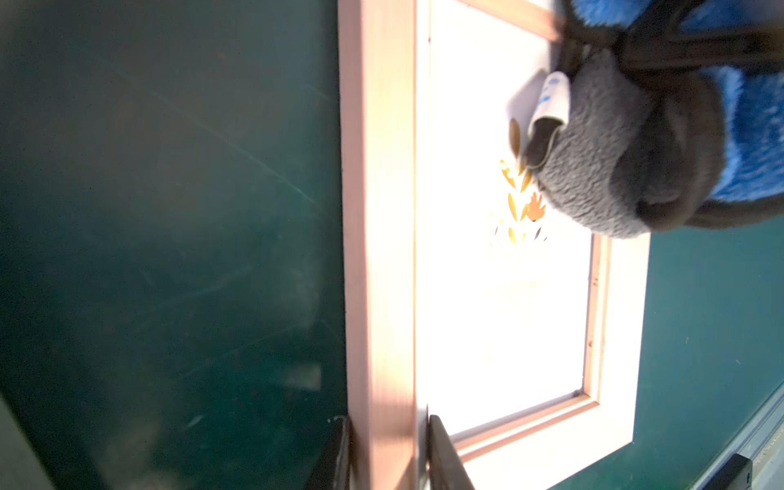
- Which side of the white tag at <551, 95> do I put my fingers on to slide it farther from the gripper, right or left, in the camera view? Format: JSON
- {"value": "left"}
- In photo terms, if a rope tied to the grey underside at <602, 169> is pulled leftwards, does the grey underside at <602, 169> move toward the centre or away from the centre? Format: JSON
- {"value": "toward the centre"}
